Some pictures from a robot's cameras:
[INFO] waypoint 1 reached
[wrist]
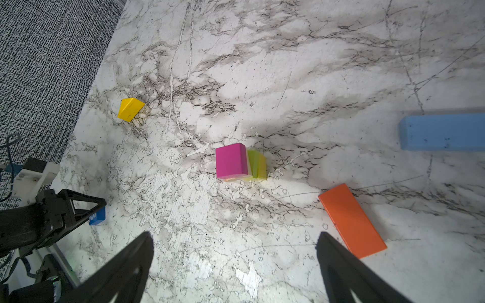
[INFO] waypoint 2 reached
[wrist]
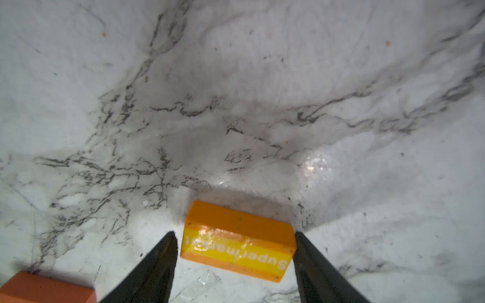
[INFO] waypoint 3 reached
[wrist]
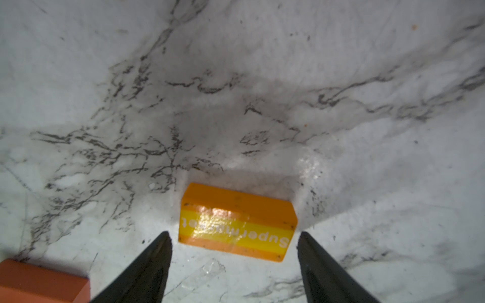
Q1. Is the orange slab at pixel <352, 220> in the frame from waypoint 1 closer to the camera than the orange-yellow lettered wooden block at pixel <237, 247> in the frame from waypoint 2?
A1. no

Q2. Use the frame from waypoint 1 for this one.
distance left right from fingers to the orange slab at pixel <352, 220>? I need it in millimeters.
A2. 114 right

